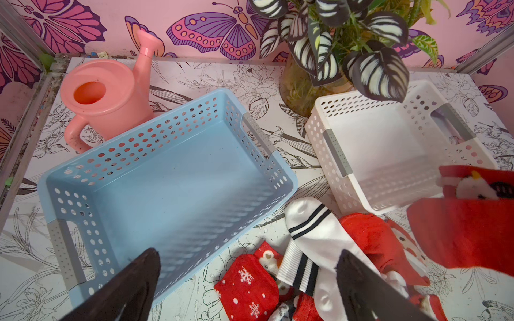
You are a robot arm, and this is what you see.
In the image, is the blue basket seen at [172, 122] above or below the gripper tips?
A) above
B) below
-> A) above
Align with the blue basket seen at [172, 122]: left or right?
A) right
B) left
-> B) left
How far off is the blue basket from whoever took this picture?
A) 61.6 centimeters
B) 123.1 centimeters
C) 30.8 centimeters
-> C) 30.8 centimeters
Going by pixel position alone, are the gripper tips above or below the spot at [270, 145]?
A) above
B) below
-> B) below
